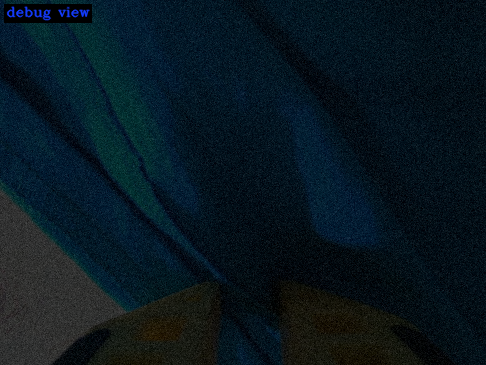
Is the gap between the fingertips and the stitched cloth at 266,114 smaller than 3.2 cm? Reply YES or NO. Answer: NO.
